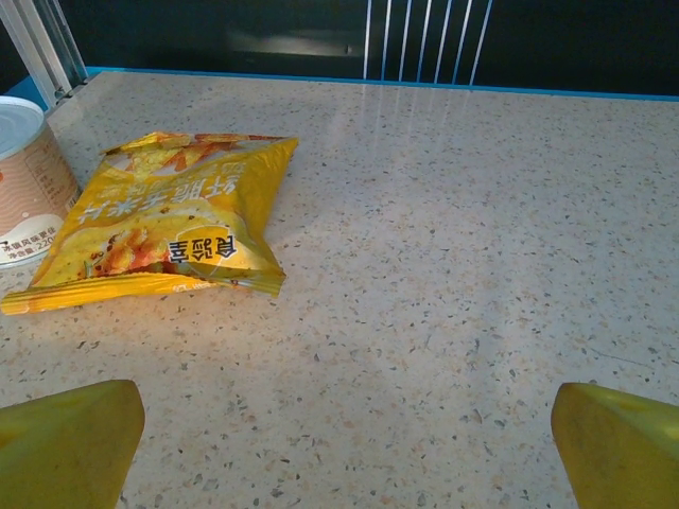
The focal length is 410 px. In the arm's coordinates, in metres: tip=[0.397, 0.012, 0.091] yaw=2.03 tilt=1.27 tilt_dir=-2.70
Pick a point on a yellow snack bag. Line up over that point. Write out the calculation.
Yellow snack bag: pixel (170, 217)
Where the gripper would land: (335, 507)
Error right in the image ≈ -0.083 m
Error up in the image ≈ 0.111 m
Image right, in the arm's axes = (cos(yaw), sin(yaw)) = (cos(2.03), sin(2.03)) = (-0.443, 0.896)
Image up, in the arm's axes = (-sin(yaw), cos(yaw)) = (-0.896, -0.443)
Move = error right × image right + error up × image up = -0.083 × (-0.443, 0.896) + 0.111 × (-0.896, -0.443) = (-0.063, -0.124) m
New position = tip + move = (0.397, 0.012) + (-0.063, -0.124) = (0.334, -0.112) m
Length of the move = √((-0.063)² + (-0.124)²) = 0.139 m
Lined up to begin with (within 0.02 m)? 0.139 ≥ 0.02, so no
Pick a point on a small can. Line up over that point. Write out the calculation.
Small can: pixel (25, 181)
Where the gripper would land: (335, 507)
Error right in the image ≈ -0.162 m
Error up in the image ≈ 0.132 m
Image right, in the arm's axes = (cos(yaw), sin(yaw)) = (cos(2.03), sin(2.03)) = (-0.443, 0.896)
Image up, in the arm's axes = (-sin(yaw), cos(yaw)) = (-0.896, -0.443)
Move = error right × image right + error up × image up = -0.162 × (-0.443, 0.896) + 0.132 × (-0.896, -0.443) = (-0.047, -0.204) m
New position = tip + move = (0.397, 0.012) + (-0.047, -0.204) = (0.350, -0.192) m
Length of the move = √((-0.047)² + (-0.204)²) = 0.209 m
Lined up to begin with (within 0.02 m)? 0.209 ≥ 0.02, so no
